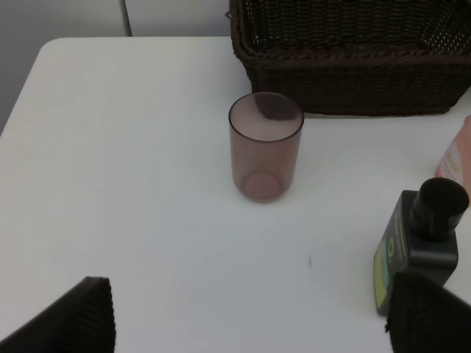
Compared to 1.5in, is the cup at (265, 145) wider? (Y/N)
Y

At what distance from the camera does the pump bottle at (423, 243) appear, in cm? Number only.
31.0

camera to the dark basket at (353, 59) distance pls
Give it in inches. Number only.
18.0

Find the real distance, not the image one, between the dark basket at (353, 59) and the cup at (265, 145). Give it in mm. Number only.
147

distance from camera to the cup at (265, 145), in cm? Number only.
39.3

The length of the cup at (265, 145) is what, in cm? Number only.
11.1

